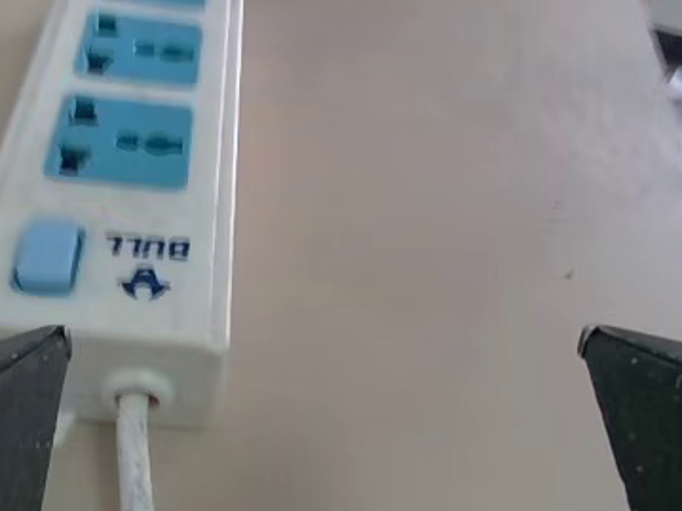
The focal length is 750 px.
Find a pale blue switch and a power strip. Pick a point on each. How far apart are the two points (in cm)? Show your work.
Pale blue switch: pixel (50, 244), depth ≈ 15.3 cm
Power strip: pixel (101, 238), depth ≈ 15.9 cm
Gap across the image ≈ 1.0 cm
Depth gap = 15.9 − 15.3 = 0.6 cm
Distance = √(gap across the image² + depth gap²) = √(1.0² + 0.6²) = 1.2 cm
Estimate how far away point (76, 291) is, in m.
0.150
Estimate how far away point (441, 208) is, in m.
0.233
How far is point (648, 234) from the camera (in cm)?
23.6
